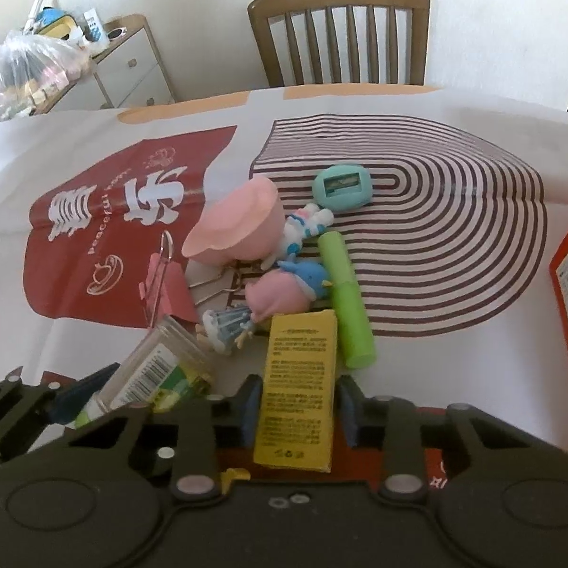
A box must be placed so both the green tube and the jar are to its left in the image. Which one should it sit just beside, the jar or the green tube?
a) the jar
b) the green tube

b

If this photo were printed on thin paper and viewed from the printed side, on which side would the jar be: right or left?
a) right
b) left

b

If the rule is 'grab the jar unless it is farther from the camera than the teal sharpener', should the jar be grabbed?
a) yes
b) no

a

